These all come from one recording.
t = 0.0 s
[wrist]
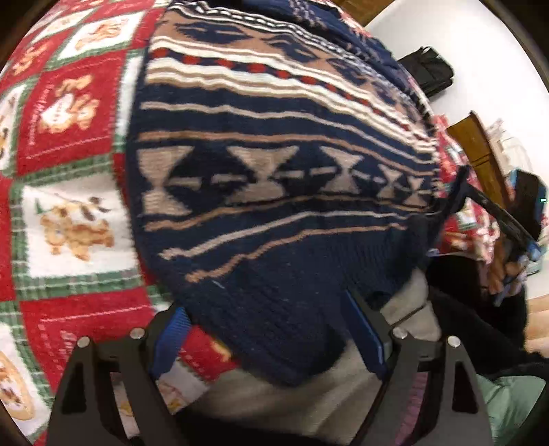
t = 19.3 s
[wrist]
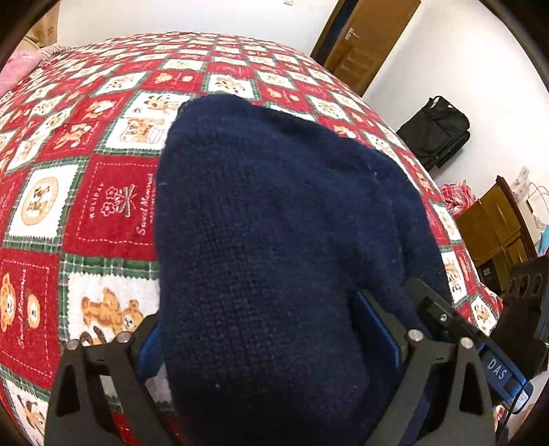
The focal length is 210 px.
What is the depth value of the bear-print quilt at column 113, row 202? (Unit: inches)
~4.8 inches
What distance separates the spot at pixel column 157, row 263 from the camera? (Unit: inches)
~4.5 inches
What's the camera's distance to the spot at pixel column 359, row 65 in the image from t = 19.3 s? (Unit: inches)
~55.7 inches
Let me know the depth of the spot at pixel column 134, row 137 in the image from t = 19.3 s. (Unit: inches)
~6.3 inches
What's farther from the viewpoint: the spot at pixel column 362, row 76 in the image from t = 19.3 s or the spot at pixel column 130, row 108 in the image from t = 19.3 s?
The spot at pixel column 362, row 76 in the image from t = 19.3 s
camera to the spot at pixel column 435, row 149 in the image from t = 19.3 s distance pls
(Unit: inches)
~46.6 inches
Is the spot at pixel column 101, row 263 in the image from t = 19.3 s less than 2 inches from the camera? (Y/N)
N
